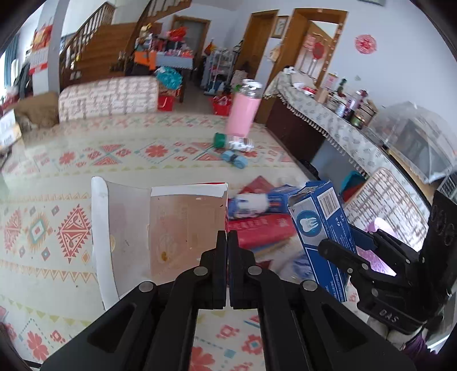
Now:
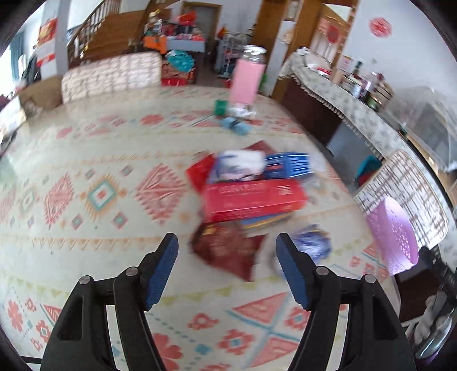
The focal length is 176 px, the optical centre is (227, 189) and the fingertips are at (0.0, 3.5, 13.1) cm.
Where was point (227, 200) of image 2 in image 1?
[241, 235]
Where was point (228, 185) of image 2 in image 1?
[240, 222]
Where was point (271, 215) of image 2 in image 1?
[272, 243]
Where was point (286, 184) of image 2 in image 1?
[284, 218]
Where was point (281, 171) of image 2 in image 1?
[280, 207]
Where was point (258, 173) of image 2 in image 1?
[262, 211]
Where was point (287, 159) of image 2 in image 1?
[285, 197]
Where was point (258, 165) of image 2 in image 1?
[263, 205]
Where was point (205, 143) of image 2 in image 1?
[209, 176]
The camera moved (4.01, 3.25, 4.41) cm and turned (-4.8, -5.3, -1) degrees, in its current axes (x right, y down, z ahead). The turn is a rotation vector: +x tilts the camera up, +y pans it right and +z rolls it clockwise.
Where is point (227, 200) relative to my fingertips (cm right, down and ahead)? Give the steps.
Match in image 1: (241, 235)
Lens distortion: small
With the camera's turn undone = (241, 235) rotated by (4.8, 5.3, 1) degrees = (256, 220)
Shift in x = 256 − 227 = 29 px
Pixels from centre = 256 − 227 = 29 px
Depth = (focal length × move right − pixels from centre × move ahead) ÷ shift = (176 × 4.01 − 29 × 4.41) ÷ 29 = (705.76 − 127.89) ÷ 29 = 577.87 ÷ 29 = 19.9 cm
Right of the camera = (x − centre x) × depth ÷ focal length = (227 − 227) × 19.9 ÷ 176 = 0.0 cm
Down from the camera = (y − centre y) × depth ÷ focal length = (200 − 189) × 19.9 ÷ 176 = 1.2 cm
Offset = (right, down, depth) − fingertips = (0.0, 1.2, 19.9) − (0.0, 3.5, 13.1) = (0.0, -2.3, 6.8) cm
Would the fingertips close on that exact spot? no
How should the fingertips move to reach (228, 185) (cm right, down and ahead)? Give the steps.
Match in image 1: (240, 222)
Lens distortion: small
With the camera's turn undone = (240, 222) rotated by (4.8, 5.3, 1) degrees = (256, 208)
Shift in x = 256 − 228 = 28 px
Pixels from centre = 256 − 227 = 29 px
Depth = (focal length × move right − pixels from centre × move ahead) ÷ shift = (176 × 4.01 − 29 × 4.41) ÷ 28 = (705.76 − 127.89) ÷ 28 = 577.87 ÷ 28 = 20.6 cm
Right of the camera = (x − centre x) × depth ÷ focal length = (228 − 227) × 20.6 ÷ 176 = 0.1 cm
Down from the camera = (y − centre y) × depth ÷ focal length = (185 − 189) × 20.6 ÷ 176 = -0.5 cm
Offset = (right, down, depth) − fingertips = (0.1, -0.5, 20.6) − (0.0, 3.5, 13.1) = (0.1, -4.0, 7.5) cm
Would the fingertips close on that exact spot? no
